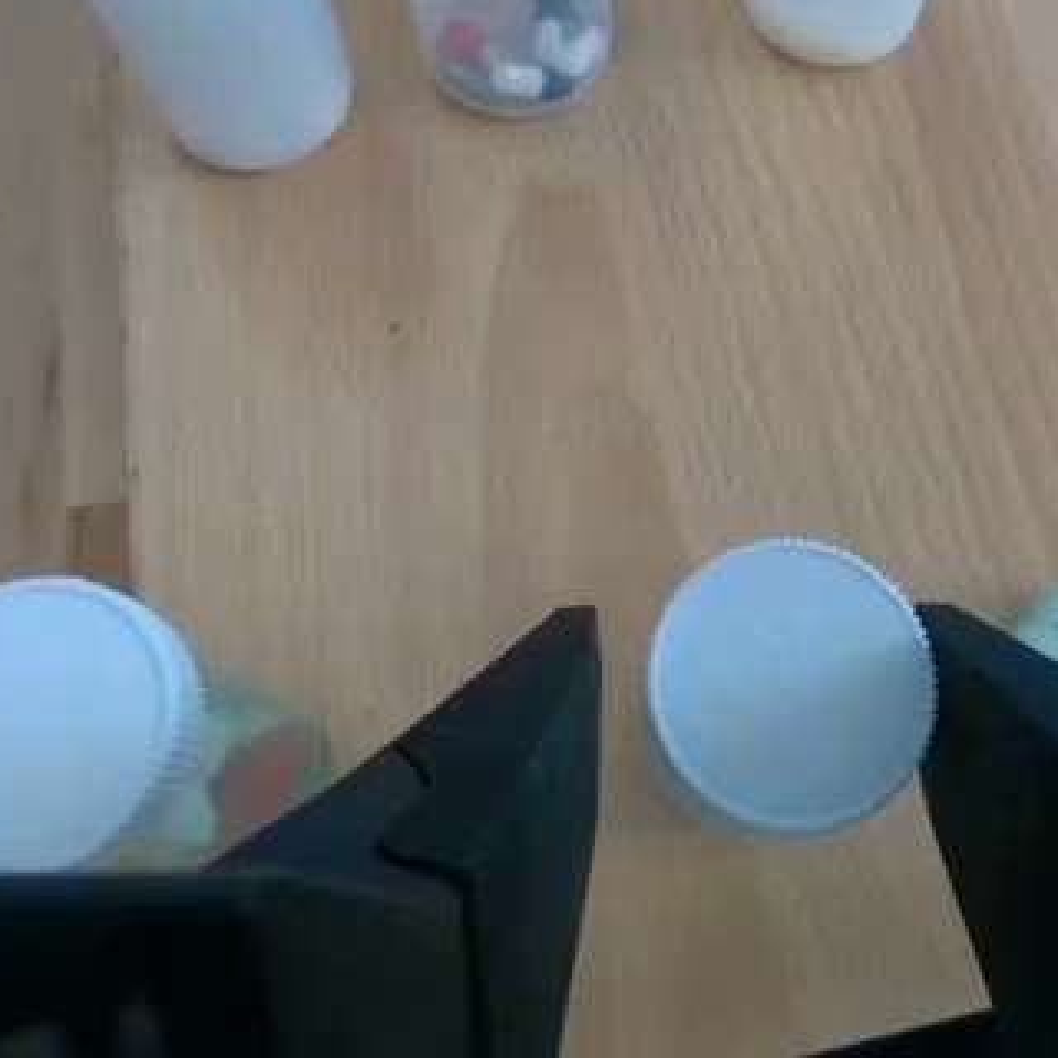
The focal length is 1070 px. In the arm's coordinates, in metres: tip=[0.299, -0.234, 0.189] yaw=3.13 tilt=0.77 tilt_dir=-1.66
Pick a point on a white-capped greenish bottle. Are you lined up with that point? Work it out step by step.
White-capped greenish bottle: at (788, 682)
Going straight down, the gripper lands at: (773, 646)
Gap right in the picture ≈ -0.001 m
Gap up in the picture ≈ -0.006 m
Picture right, in the arm's axes = (cos(yaw), sin(yaw)) = (cos(3.13), sin(3.13)) = (-1.000, 0.012)
Picture up, in the arm's axes = (-sin(yaw), cos(yaw)) = (-0.012, -1.000)
Move = gap right × picture right + gap up × picture up = -0.001 × (-1.000, 0.012) + (-0.006) × (-0.012, -1.000) = (0.001, 0.006) m
New position = tip + move = (0.299, -0.234) + (0.001, 0.006) = (0.300, -0.228) m
Length of the move = √(0.001² + 0.006²) = 0.006 m
Lined up (within 0.02 m)? 0.006 < 0.02, so yes
